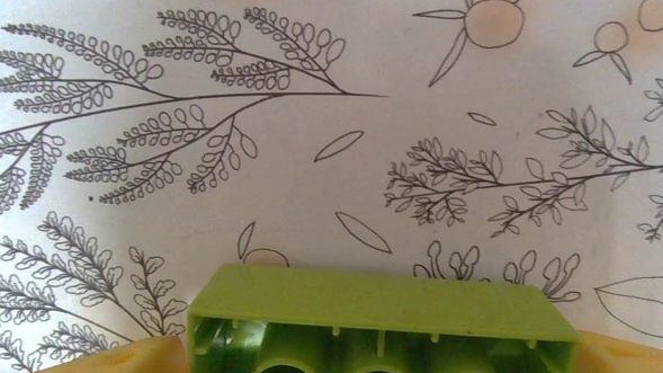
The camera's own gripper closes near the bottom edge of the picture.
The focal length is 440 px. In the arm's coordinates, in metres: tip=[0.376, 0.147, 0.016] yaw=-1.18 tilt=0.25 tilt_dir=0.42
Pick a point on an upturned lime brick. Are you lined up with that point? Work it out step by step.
Upturned lime brick: at (377, 369)
Spot straight below the gripper: (369, 355)
Gap right in the image ≈ 0.002 m
Gap up in the image ≈ 0.009 m, ignoring height (the point only appears below the landing spot because of the viewpoint)
Image right, in the arm's axes = (cos(yaw), sin(yaw)) = (cos(-1.18), sin(-1.18)) = (0.381, -0.925)
Image up, in the arm's axes = (-sin(yaw), cos(yaw)) = (0.925, 0.381)
Move = gap right × image right + gap up × image up = 0.002 × (0.381, -0.925) + 0.009 × (0.925, 0.381) = (0.009, 0.002) m
Goal = tip + move = (0.376, 0.147) + (0.009, 0.002) = (0.385, 0.149) m
Distance to move = √(0.009² + 0.002²) = 0.009 m
Lined up (within 0.02 m)? 0.009 < 0.02, so yes
